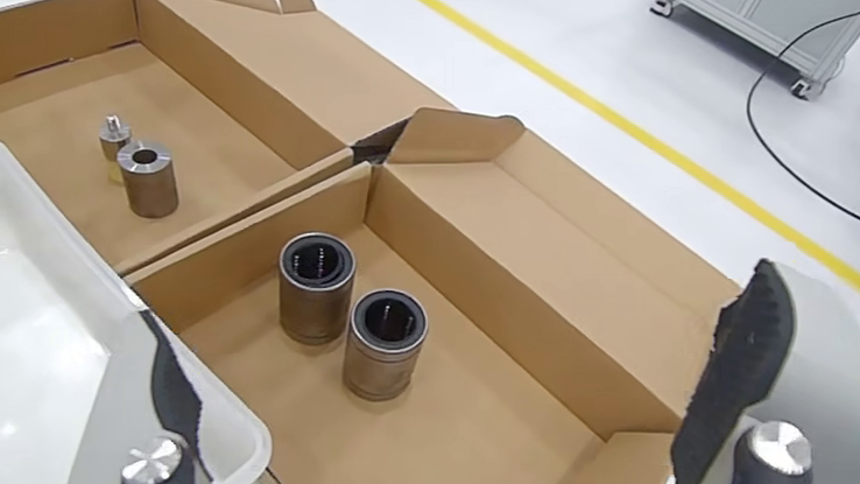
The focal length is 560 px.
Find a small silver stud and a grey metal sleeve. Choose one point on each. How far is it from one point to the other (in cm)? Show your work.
Small silver stud: at (113, 135), depth: about 44.1 cm
Grey metal sleeve: at (150, 182), depth: about 43.0 cm
Difference in the image plane: about 5.6 cm
Depth difference = 44.1 - 43.0 = 1.1 cm
Distance = sqrt(difference in the image plane^2 + depth difference^2) = sqrt(5.6^2 + 1.1^2) = 5.7 cm
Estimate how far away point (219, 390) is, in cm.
29.3
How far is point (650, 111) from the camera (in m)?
2.153
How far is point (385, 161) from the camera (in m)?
0.479
